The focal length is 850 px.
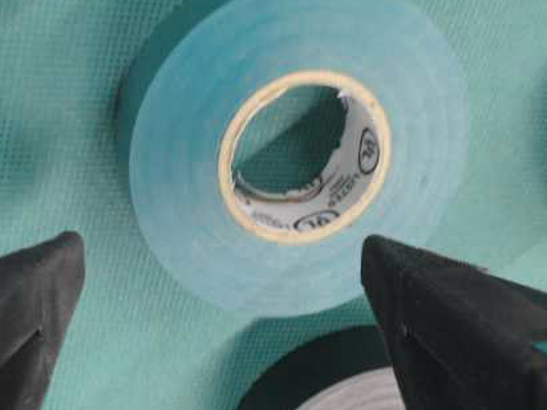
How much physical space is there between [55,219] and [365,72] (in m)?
0.07

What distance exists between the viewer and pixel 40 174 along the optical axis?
0.561ft

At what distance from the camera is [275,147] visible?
18.7 centimetres

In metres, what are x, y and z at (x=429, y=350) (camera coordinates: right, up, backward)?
(0.024, -0.023, -0.134)

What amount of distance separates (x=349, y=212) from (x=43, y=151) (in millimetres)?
65

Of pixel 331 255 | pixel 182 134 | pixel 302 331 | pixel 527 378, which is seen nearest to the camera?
pixel 527 378

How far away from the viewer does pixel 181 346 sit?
19.9 centimetres

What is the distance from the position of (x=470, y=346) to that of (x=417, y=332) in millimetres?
23

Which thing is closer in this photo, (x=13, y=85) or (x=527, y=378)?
(x=527, y=378)

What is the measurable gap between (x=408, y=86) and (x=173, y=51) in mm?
49

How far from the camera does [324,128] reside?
0.622 feet

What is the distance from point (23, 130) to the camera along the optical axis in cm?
16.6

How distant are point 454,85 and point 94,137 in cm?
7.4

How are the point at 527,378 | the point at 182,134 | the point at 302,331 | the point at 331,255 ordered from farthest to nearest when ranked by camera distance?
the point at 302,331 > the point at 331,255 > the point at 182,134 > the point at 527,378

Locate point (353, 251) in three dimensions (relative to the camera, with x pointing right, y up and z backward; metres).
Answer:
(0.017, -0.010, -0.184)

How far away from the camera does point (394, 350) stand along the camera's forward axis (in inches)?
5.96

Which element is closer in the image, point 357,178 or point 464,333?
point 464,333

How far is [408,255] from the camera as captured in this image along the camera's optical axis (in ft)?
0.48

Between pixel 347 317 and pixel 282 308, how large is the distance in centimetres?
3.4

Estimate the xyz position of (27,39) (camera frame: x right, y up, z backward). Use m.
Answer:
(-0.047, 0.032, -0.160)

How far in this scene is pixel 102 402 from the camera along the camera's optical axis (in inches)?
7.79

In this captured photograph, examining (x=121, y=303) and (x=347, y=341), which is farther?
(x=347, y=341)

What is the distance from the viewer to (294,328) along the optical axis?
8.20 inches
